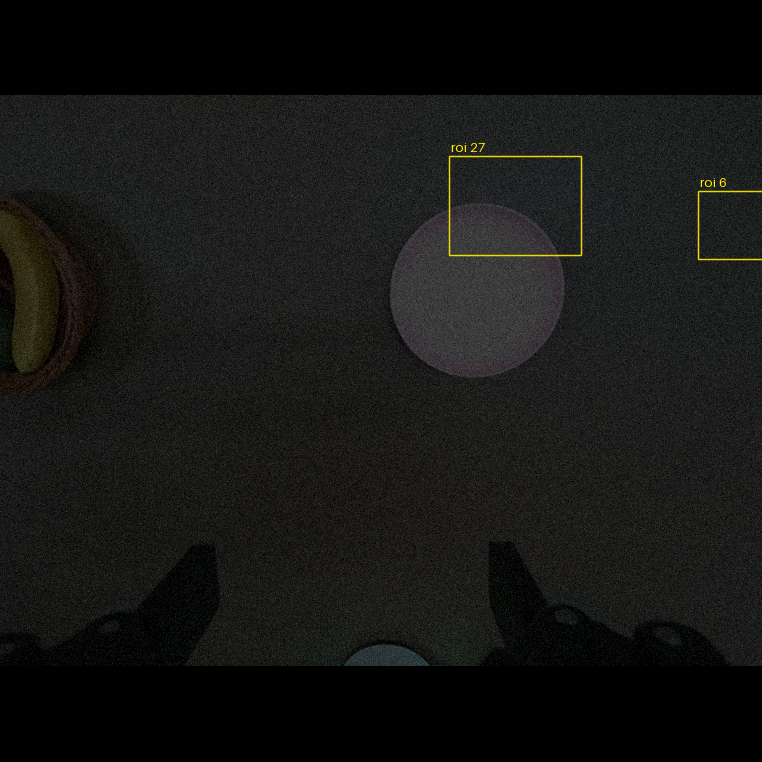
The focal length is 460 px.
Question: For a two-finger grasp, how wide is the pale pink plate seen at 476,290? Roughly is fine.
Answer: Roughly 0.20 m.

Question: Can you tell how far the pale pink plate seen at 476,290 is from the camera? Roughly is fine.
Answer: 0.54 m, roughly.

